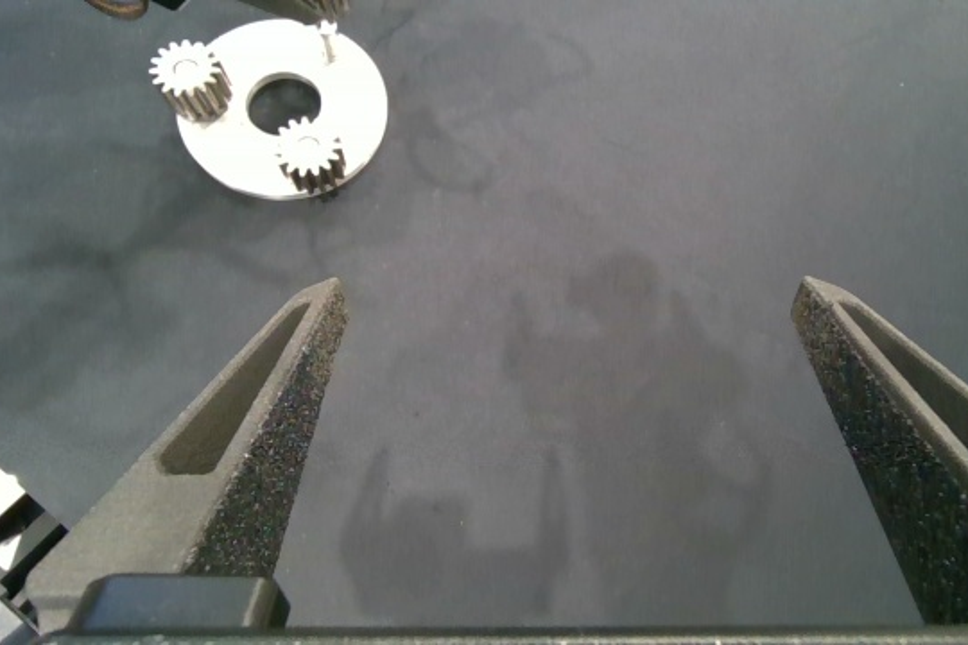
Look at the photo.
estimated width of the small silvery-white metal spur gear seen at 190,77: 41mm
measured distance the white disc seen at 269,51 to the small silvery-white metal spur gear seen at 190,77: 62mm
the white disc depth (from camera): 406mm
